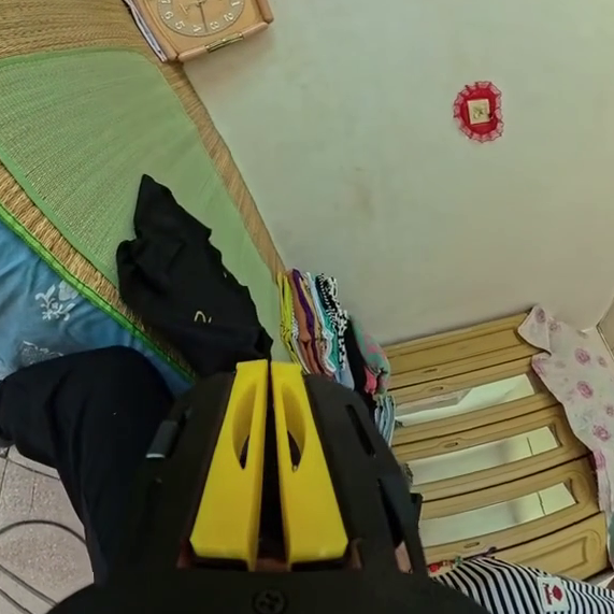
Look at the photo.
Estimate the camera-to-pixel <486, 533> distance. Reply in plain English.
It's about 137 centimeters away.

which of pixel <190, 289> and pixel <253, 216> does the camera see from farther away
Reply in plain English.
Pixel <253, 216> is farther.

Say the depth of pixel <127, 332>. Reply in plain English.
I'd say 41 centimeters.

